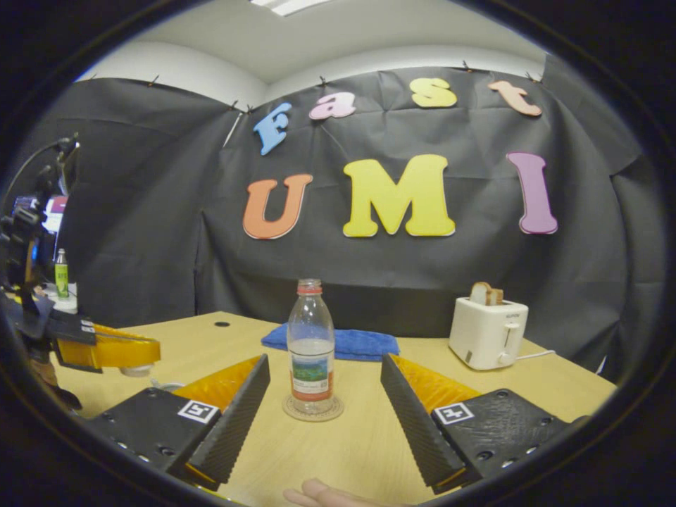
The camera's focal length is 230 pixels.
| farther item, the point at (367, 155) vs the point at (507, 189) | the point at (367, 155) |
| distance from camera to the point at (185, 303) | 93.9cm |
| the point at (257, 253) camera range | 89.1cm |
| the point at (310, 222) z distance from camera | 81.2cm |
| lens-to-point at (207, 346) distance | 47.8cm |
